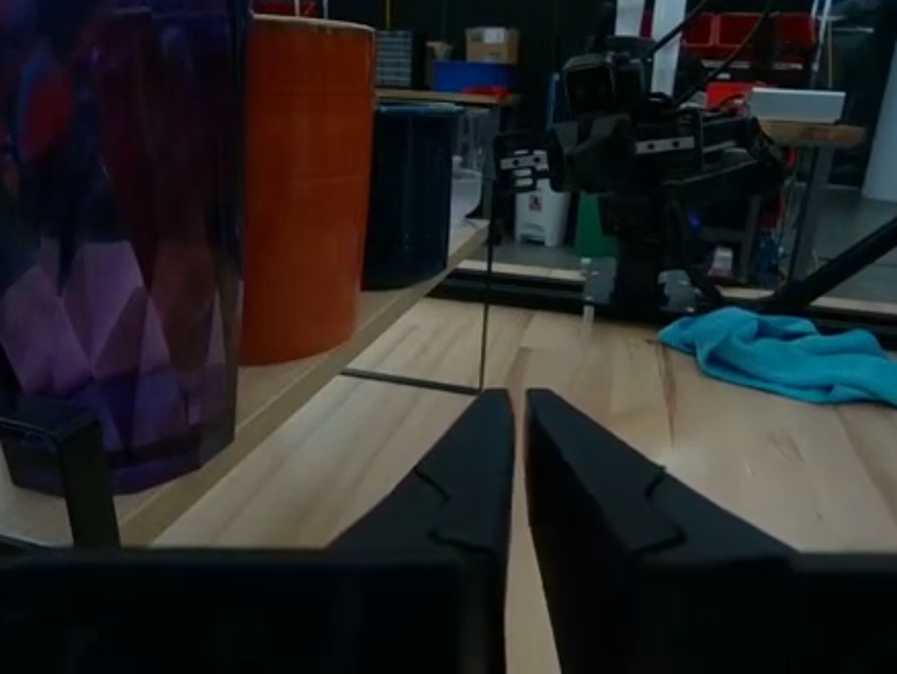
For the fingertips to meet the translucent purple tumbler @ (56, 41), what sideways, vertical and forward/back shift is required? 8.8 cm left, 6.1 cm up and 3.8 cm forward
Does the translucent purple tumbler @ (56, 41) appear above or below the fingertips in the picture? above
